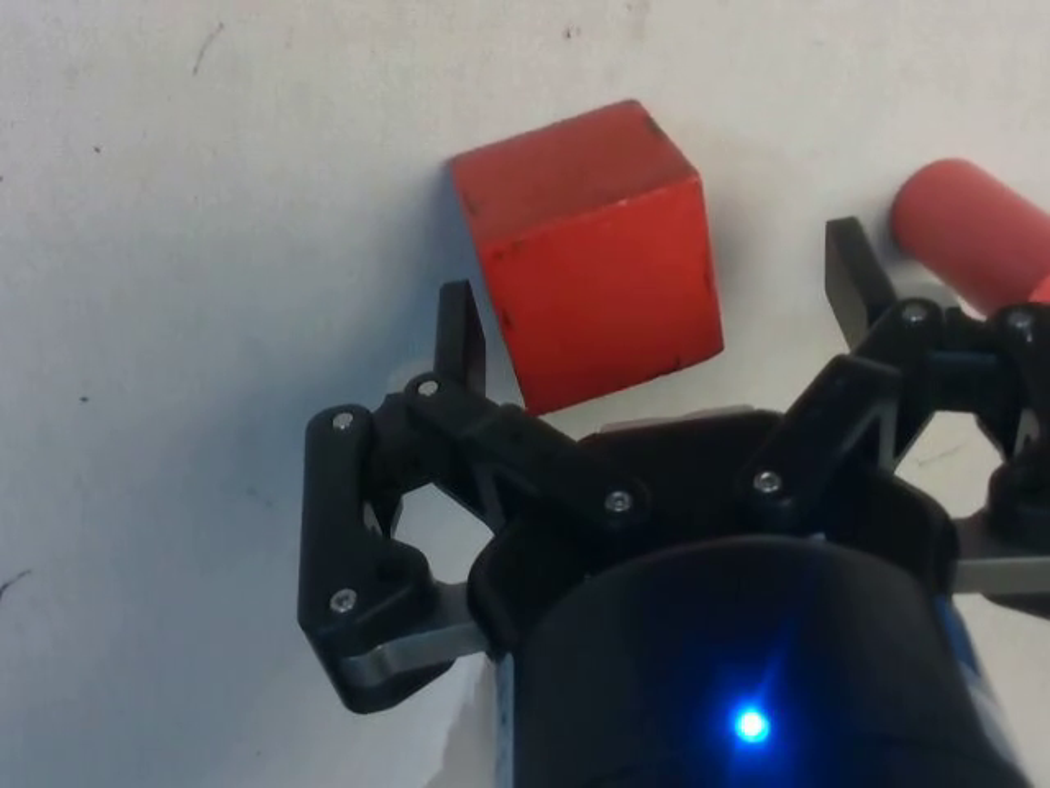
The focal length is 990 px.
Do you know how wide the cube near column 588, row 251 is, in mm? 49mm
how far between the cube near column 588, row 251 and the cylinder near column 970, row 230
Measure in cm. 10.5cm
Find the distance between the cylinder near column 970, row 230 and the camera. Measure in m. 0.251m
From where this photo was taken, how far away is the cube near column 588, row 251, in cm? 21.2cm
